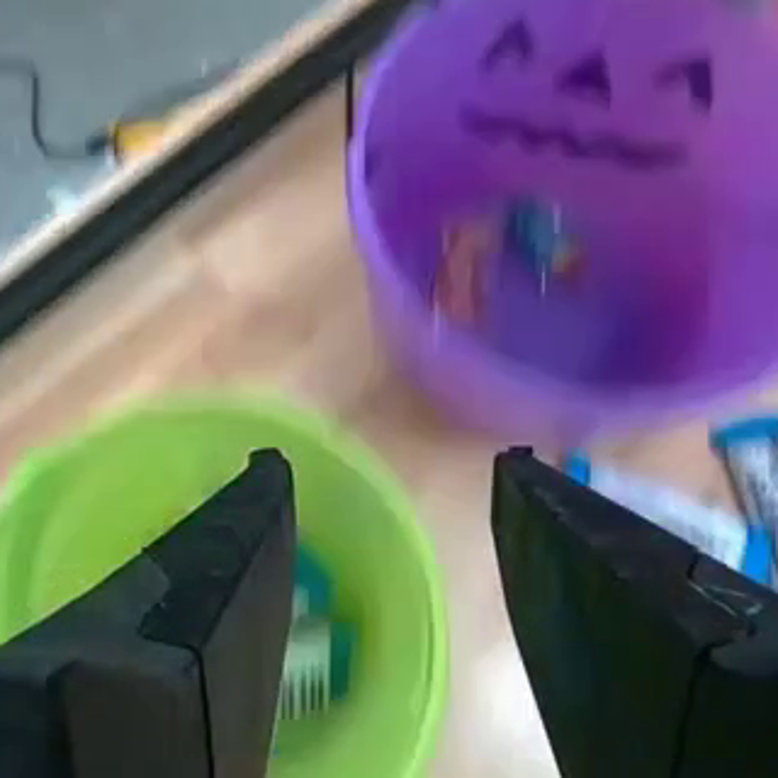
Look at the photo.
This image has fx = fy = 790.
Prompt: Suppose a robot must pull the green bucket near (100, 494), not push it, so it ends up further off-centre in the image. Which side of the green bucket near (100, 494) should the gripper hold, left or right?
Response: left

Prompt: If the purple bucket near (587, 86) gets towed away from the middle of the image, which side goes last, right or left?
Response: left

